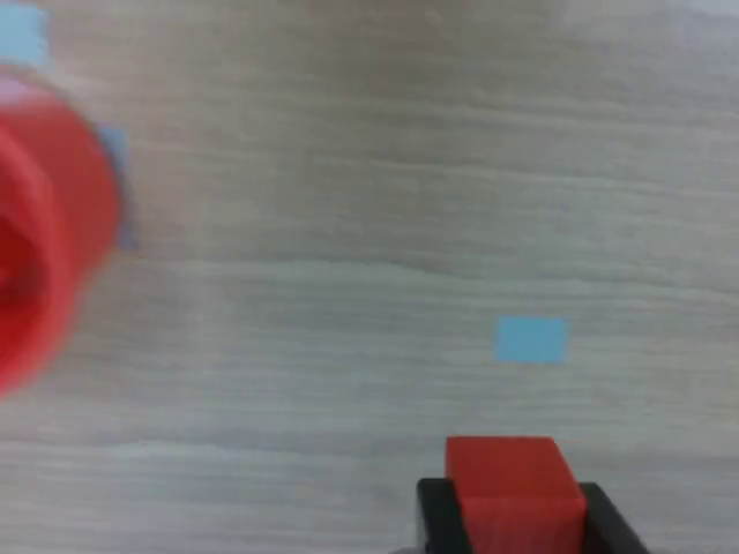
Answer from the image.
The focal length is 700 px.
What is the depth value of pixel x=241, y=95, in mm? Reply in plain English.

Relative to the camera, pixel x=241, y=95 sits at a depth of 245 mm.

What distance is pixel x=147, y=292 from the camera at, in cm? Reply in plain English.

Measured from the camera, pixel x=147, y=292 is 26.9 cm away.

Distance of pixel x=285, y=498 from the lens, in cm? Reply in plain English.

In camera coordinates, pixel x=285, y=498 has a depth of 30.3 cm.

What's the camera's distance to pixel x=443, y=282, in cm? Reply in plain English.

The camera is separated from pixel x=443, y=282 by 27.1 cm.

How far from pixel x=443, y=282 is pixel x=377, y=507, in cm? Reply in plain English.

Pixel x=377, y=507 and pixel x=443, y=282 sit about 10.6 cm from each other.

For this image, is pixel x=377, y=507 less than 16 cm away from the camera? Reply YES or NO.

NO.

